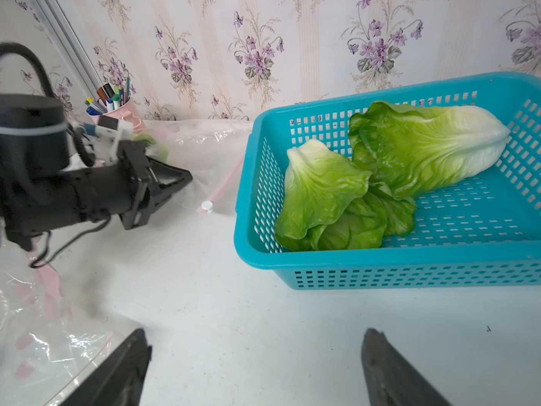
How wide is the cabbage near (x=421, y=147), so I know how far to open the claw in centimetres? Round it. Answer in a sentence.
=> Side to side, the width of the cabbage near (x=421, y=147) is about 10 cm.
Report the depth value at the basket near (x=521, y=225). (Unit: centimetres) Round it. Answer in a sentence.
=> The depth of the basket near (x=521, y=225) is 29 cm.
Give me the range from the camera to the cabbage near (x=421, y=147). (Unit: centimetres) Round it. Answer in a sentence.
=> In this image, the depth of the cabbage near (x=421, y=147) is roughly 31 cm.
